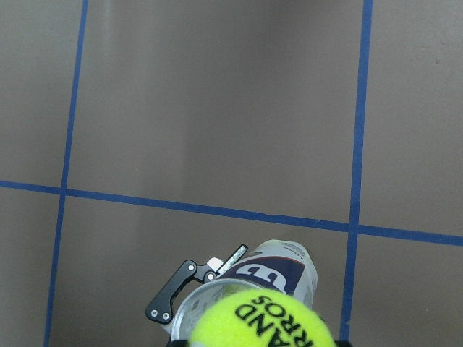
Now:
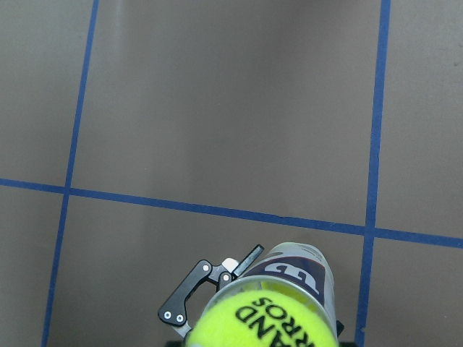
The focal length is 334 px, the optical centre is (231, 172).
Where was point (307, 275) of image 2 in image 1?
[279, 276]
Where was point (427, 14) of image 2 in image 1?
[409, 11]
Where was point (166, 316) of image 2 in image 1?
[153, 314]
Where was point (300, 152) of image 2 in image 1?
[286, 152]
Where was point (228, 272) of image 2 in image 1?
[213, 271]
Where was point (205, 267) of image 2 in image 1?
[191, 267]
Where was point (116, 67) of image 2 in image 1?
[106, 70]
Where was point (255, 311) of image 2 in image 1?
moved
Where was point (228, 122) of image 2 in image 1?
[215, 123]
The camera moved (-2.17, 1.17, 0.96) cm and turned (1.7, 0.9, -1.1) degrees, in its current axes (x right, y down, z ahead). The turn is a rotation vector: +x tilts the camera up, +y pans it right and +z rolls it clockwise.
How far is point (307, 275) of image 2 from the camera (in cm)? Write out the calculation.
In image 1: (279, 276)
Lens distortion: small
With the camera's turn undone = (279, 276) rotated by (-1.7, -0.9, 1.1) degrees = (272, 288)
Parallax in x = 272 − 307 = -35 px
Pixels from centre = 272 − 231 = 41 px
Depth = (focal length × move right − pixels from centre × move ahead) / parallax = (334 × (-2.17) − 41 × 0.96) / (-35) = (-724.78 − 39.36) / (-35) = -764.14 / (-35) = 21.8 cm
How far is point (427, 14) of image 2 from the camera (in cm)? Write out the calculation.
In image 1: (409, 11)
Lens distortion: small
With the camera's turn undone = (409, 11) rotated by (-1.7, -0.9, 1.1) degrees = (403, 28)
Parallax in x = 403 − 427 = -24 px
Pixels from centre = 403 − 231 = 172 px
Depth = (focal length × move right − pixels from centre × move ahead) / parallax = (334 × (-2.17) − 172 × 0.96) / (-24) = (-724.78 − 165.12) / (-24) = -889.9 / (-24) = 37.1 cm
